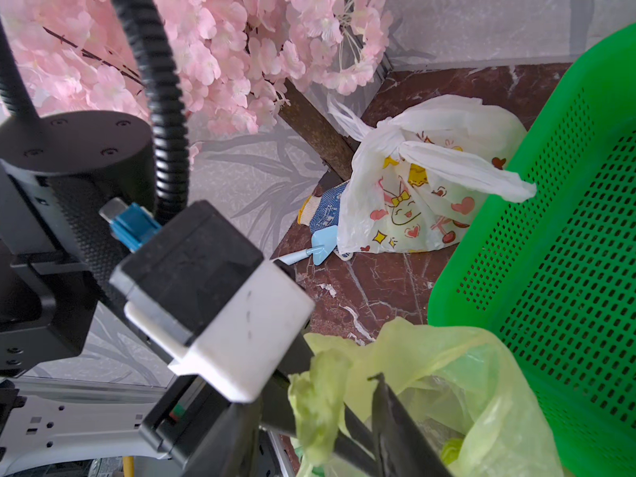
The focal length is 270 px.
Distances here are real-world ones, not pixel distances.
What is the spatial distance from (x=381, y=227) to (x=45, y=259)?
1.214 ft

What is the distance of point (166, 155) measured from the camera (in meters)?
0.077

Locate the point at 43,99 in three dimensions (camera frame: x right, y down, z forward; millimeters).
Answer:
(-311, -146, 298)

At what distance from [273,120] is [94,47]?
0.210m

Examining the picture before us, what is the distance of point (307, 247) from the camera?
60.1cm

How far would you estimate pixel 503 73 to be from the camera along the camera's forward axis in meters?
0.455

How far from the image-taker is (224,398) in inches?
4.80

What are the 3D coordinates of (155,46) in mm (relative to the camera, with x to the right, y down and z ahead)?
(-42, -46, 68)

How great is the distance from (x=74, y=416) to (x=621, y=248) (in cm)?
64.1

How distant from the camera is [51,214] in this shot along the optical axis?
119 mm

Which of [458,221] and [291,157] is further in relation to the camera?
[291,157]

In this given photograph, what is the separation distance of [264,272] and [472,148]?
340 millimetres

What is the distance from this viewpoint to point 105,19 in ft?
0.949

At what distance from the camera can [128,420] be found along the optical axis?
357 millimetres

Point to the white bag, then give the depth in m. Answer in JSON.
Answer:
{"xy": [416, 197], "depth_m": 0.371}

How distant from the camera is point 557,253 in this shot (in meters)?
0.315

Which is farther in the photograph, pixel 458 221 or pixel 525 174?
pixel 458 221

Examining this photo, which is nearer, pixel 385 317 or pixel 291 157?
pixel 385 317
